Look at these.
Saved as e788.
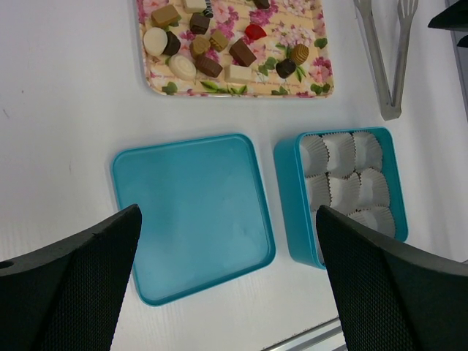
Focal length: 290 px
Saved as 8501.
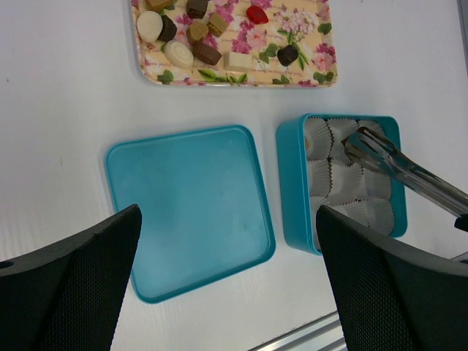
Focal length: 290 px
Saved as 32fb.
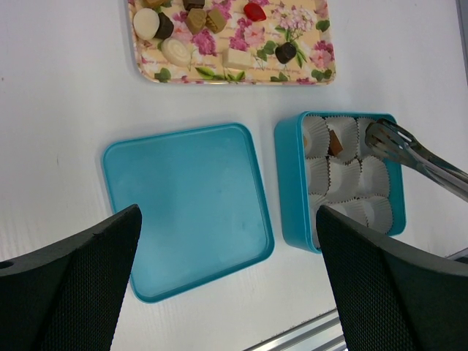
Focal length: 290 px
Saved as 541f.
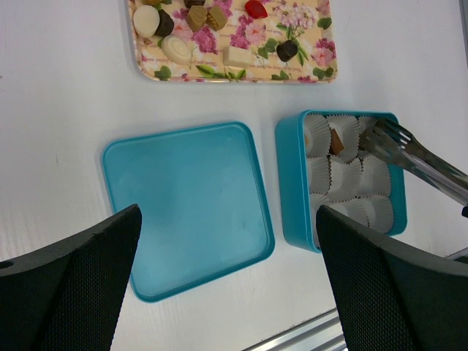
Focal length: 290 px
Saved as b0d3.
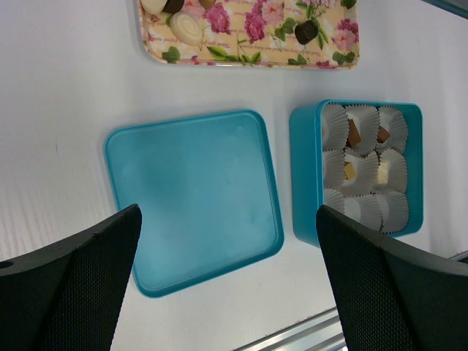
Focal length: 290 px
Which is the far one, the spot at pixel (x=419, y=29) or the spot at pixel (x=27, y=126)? The more distant is the spot at pixel (x=419, y=29).
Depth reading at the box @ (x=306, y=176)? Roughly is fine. 14 in, roughly.
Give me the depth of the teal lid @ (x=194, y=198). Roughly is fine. Its depth is about 13 in.
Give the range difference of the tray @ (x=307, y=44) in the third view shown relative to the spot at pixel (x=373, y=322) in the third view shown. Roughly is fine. Around 14 in deeper.
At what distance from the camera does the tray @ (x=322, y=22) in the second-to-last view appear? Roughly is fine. Depth: 17 in.
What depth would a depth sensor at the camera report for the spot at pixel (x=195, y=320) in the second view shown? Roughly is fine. Close to 14 in.
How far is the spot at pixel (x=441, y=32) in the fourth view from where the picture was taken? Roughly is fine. The spot at pixel (x=441, y=32) in the fourth view sits about 23 in away.
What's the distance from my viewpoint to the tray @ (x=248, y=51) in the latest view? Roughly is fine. Maybe 14 in.
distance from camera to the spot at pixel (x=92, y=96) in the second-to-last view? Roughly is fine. Roughly 12 in from the viewpoint.
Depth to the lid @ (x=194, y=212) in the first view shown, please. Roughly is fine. 14 in from the camera.
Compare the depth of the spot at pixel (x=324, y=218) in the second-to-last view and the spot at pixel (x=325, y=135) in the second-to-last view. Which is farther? I'd go with the spot at pixel (x=325, y=135) in the second-to-last view.
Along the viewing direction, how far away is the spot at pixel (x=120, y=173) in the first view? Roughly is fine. 13 in from the camera.
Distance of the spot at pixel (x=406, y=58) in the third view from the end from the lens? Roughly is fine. I'd say 21 in.
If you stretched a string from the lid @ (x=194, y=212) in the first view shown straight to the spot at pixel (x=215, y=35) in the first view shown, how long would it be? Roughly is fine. ~9 in
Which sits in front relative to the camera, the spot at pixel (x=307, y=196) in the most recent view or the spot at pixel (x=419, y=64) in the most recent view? The closer one is the spot at pixel (x=307, y=196) in the most recent view.
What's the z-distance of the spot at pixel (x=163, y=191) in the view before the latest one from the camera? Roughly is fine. 13 in, roughly.
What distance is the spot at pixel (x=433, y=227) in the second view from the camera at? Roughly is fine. 21 in or so.
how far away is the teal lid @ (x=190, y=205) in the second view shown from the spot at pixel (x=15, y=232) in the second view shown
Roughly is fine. 7 in
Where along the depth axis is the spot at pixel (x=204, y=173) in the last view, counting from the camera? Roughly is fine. About 13 in from the camera.
